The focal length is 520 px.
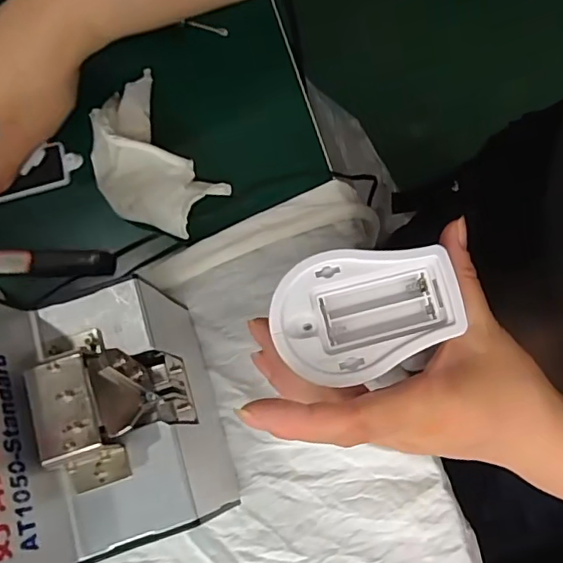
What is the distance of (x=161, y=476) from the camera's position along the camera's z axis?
303mm

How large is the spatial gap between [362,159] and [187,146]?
0.50m

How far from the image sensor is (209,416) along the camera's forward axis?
0.33 meters

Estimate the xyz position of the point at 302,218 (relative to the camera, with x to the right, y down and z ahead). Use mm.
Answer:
(17, -41, 353)

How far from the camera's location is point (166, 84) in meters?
0.40

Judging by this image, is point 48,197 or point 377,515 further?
point 48,197

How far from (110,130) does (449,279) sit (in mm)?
244

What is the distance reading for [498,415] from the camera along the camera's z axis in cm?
22.9

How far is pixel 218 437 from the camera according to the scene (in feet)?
1.07

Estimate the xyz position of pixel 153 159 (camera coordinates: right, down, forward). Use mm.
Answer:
(-79, -78, 366)

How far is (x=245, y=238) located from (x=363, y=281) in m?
0.13

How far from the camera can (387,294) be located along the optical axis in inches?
10.12

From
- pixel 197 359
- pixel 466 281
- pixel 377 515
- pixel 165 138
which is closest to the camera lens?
pixel 466 281

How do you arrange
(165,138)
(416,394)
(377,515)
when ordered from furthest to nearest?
(165,138)
(377,515)
(416,394)

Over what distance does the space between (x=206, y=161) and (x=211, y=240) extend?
0.06m

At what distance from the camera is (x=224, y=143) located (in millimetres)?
387

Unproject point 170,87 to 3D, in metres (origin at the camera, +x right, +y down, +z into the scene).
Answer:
(-0.075, -0.137, 0.401)

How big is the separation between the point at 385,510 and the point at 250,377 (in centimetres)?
11.6

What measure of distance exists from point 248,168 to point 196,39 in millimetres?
99

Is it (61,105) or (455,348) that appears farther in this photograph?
(61,105)

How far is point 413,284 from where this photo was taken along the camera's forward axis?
0.25 m

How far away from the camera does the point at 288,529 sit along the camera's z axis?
0.31 m
